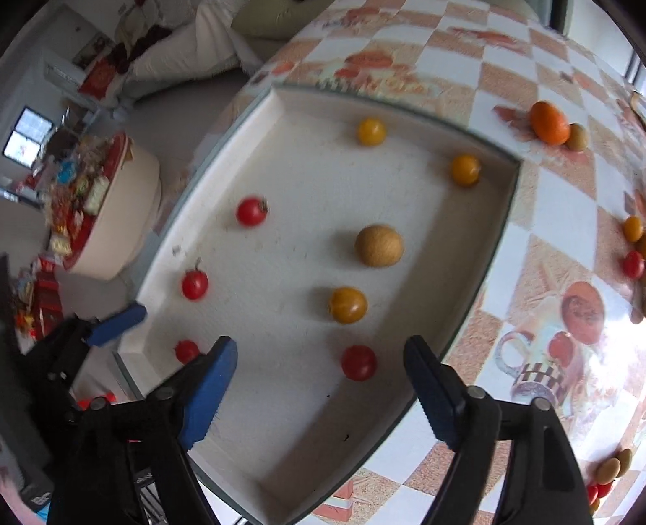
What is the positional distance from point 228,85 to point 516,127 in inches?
62.12

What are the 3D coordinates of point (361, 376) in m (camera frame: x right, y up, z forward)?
(0.022, -0.063, 0.133)

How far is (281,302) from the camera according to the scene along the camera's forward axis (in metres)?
0.167

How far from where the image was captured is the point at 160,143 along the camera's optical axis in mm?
1256

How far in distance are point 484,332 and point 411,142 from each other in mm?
140

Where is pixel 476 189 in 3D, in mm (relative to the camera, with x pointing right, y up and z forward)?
(104, 51, 148)

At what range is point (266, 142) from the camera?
0.213m

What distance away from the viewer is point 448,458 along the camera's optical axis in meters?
0.115

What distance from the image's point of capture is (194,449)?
14.0cm

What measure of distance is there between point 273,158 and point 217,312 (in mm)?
133

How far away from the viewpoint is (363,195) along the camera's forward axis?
171 mm

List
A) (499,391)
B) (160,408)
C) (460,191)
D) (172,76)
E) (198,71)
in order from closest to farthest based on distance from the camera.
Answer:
(160,408) < (499,391) < (460,191) < (198,71) < (172,76)

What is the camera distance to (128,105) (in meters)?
1.865

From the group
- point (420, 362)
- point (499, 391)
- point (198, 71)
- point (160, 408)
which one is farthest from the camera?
point (198, 71)

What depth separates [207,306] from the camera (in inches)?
7.30

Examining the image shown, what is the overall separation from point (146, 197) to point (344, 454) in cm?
125.9

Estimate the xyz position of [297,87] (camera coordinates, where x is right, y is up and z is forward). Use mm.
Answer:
(-21, 147, 181)

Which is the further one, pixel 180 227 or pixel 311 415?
pixel 180 227

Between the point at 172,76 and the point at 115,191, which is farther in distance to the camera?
the point at 172,76

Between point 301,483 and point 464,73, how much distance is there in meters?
0.378

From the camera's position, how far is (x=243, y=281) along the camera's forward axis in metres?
0.180

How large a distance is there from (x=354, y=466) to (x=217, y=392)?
0.082m

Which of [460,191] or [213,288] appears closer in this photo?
[460,191]
